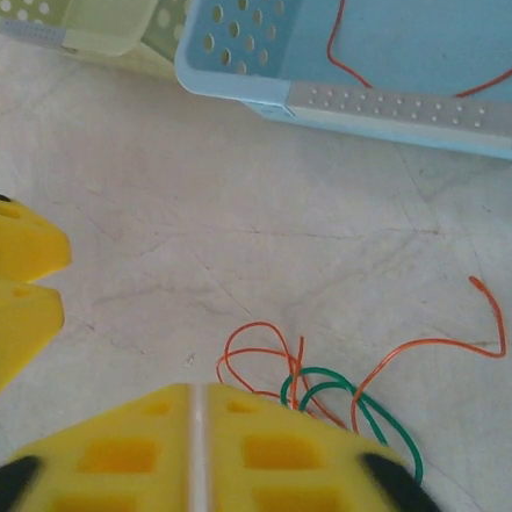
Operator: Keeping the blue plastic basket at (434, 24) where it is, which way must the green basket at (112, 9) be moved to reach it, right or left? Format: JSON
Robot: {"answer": "right"}
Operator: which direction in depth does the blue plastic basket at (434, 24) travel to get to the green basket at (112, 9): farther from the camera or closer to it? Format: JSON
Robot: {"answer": "farther"}
